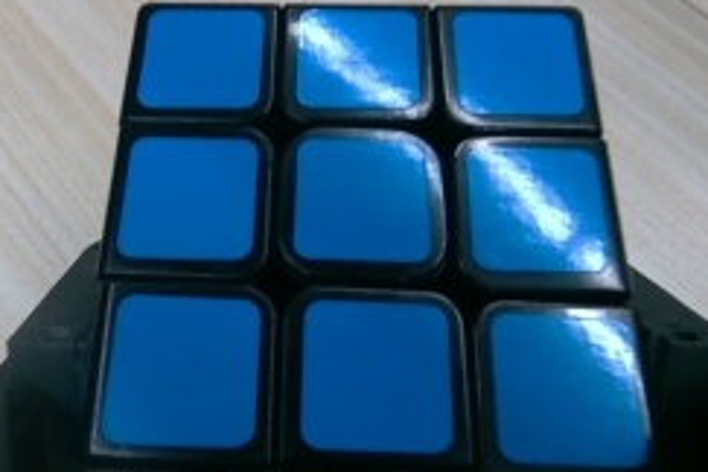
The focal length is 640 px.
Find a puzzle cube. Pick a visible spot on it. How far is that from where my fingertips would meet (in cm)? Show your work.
Where the fingertips would meet: pixel (334, 266), depth ~ 11.2 cm
Puzzle cube: pixel (365, 237), depth ~ 6.7 cm
Ahead = object depth - fingertip depth = 6.7 - 11.2 = -4.5 cm
Right of the fingertips ~ 0.0 cm
Down from the fingertips ~ -0.6 cm
Straight-line distance = sqrt(ahead**2 + right**2 + down**2) = sqrt((-4.5)**2 + 0.0**2 + (-0.6)**2) = 4.5 cm
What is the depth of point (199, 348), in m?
0.063
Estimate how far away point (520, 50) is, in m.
0.075
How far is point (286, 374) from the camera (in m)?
0.062
